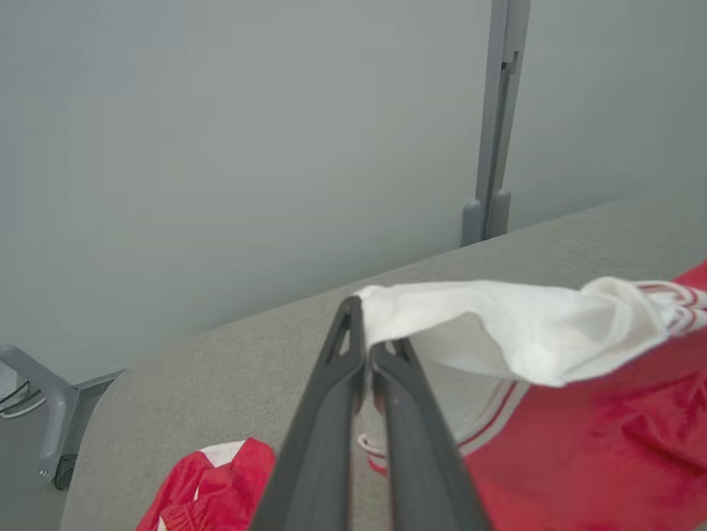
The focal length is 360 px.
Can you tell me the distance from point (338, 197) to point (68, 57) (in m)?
0.406

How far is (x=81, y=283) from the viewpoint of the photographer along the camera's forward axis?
63.2 centimetres

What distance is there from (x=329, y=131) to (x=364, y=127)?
0.057 meters

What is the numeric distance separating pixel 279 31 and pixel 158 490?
0.529m

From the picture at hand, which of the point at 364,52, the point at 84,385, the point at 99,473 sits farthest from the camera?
the point at 84,385

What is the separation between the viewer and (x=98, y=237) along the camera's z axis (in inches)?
23.05

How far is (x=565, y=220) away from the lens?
494 millimetres

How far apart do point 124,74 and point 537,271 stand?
1.862ft

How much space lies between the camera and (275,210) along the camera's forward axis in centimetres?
63.8

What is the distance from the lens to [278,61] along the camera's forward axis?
1.617 feet

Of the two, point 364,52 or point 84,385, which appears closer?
point 364,52

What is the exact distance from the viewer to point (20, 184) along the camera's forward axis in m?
0.506

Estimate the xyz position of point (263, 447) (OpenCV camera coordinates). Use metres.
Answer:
(-0.076, 0.155, 0.315)

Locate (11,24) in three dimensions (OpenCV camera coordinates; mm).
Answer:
(-384, -270, 395)

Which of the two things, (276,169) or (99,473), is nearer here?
(99,473)

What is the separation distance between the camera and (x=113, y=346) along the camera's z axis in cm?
74.1

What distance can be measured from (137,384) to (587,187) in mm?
924

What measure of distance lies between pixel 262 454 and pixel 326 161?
44.4 cm

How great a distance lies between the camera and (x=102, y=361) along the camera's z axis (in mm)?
761

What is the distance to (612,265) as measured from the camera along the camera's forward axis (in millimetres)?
407

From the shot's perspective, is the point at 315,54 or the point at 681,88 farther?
the point at 681,88

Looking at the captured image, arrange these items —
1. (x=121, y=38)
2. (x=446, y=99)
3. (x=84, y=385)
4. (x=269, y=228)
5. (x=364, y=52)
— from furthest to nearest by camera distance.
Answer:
(x=84, y=385) > (x=269, y=228) > (x=446, y=99) > (x=364, y=52) > (x=121, y=38)

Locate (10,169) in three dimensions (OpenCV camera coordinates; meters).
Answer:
(-0.462, -0.130, 0.490)
